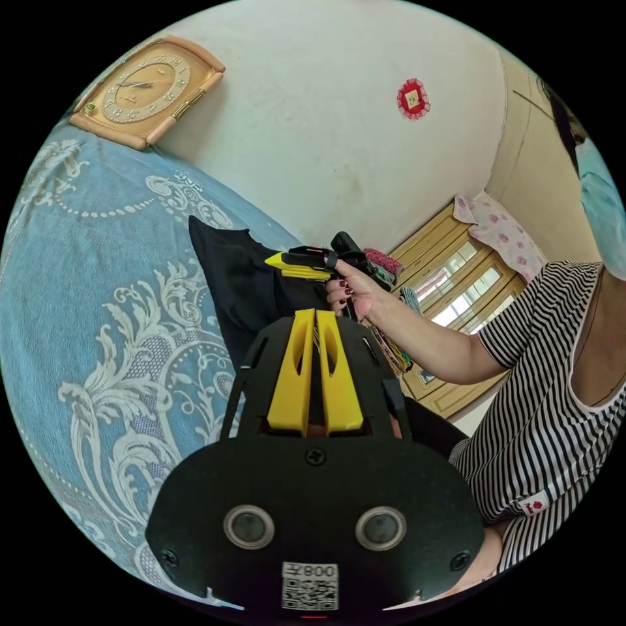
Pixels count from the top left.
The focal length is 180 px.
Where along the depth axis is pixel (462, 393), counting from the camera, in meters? 1.652 meters
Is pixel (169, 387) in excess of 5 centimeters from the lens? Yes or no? yes
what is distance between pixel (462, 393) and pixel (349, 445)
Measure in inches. 99.8 inches
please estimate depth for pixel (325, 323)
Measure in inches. 4.2 inches
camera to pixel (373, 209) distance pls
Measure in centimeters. 135.5 centimeters
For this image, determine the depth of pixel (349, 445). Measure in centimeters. 4.9 centimeters
